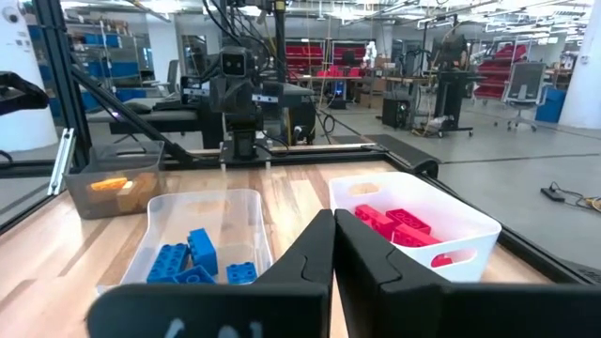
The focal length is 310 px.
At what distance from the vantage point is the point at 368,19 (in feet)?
15.29

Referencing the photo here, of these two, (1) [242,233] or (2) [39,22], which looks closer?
(1) [242,233]

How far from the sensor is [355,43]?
4642 millimetres

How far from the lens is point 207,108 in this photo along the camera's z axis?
109.7cm

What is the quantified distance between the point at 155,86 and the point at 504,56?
17.646 ft

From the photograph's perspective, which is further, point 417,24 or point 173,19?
point 417,24

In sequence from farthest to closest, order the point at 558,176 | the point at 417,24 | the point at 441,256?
the point at 417,24 > the point at 558,176 > the point at 441,256

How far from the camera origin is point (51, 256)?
0.40 m

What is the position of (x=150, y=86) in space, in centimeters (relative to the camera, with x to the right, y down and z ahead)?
(-219.1, -120.3, 432.1)

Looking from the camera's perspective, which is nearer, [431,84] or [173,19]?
[173,19]

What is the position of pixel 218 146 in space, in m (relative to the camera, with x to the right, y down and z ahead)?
(-0.325, -0.091, 1.157)

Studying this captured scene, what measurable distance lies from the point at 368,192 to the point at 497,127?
601.6 centimetres

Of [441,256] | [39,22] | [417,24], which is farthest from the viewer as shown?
[417,24]

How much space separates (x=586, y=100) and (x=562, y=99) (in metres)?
0.29

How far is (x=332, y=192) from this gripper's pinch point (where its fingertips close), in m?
0.33

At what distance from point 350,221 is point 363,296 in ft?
0.09

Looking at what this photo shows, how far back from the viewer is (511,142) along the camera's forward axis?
15.223ft

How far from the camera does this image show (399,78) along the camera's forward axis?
15.898 ft

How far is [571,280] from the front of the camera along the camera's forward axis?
0.36 meters

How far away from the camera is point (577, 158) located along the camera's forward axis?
3.93 metres

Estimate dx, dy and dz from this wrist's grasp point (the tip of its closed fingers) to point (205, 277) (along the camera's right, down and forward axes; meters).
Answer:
(-0.116, 0.097, 0.216)

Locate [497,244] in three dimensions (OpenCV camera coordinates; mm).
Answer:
(289, 110, 447)

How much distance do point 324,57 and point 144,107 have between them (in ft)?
12.66

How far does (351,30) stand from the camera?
185.40 inches

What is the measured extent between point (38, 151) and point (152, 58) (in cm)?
189.0

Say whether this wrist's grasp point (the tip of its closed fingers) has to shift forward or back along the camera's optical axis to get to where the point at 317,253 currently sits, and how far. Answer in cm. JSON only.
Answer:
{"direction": "back", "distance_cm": 3.9}

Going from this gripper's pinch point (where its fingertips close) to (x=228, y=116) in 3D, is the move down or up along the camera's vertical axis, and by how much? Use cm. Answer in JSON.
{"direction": "up", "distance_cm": 14.4}
